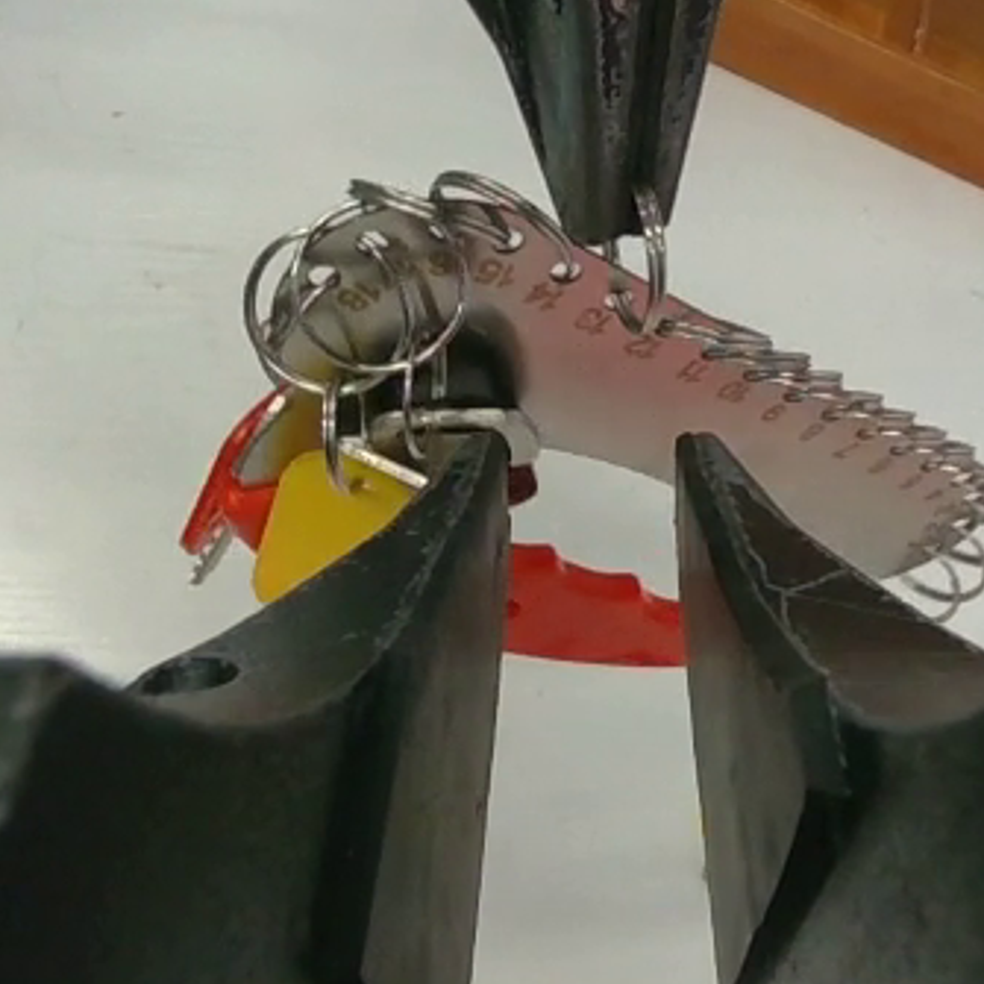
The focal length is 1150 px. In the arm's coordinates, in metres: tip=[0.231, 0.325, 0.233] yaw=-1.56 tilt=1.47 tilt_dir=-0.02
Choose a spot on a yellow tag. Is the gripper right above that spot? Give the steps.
Yellow tag: pixel (318, 524)
Where the gripper would land: (331, 786)
Offset right in the picture ≈ -0.030 m
Offset up in the picture ≈ -0.002 m
Picture right, in the arm's axes = (cos(yaw), sin(yaw)) = (cos(-1.56), sin(-1.56)) = (0.011, -1.000)
Picture up, in the arm's axes = (-sin(yaw), cos(yaw)) = (1.000, 0.011)
Move = offset right × picture right + offset up × picture up = -0.030 × (0.011, -1.000) + (-0.002) × (1.000, 0.011) = (-0.002, 0.030) m
New position = tip + move = (0.231, 0.325) + (-0.002, 0.030) = (0.229, 0.355) m
Distance to move = √((-0.002)² + 0.030²) = 0.030 m
Lined up (within 0.02 m)? 0.030 ≥ 0.02, so no
